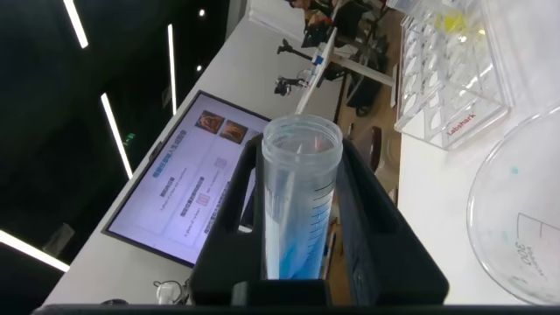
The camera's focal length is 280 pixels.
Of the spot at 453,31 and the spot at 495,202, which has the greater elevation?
spot at 495,202
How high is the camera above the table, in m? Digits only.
0.206
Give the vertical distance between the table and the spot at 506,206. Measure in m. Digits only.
0.090
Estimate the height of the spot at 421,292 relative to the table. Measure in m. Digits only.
0.152
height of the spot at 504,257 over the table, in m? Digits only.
0.090
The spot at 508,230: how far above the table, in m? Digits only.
0.084
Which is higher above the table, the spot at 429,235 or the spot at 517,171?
spot at 517,171
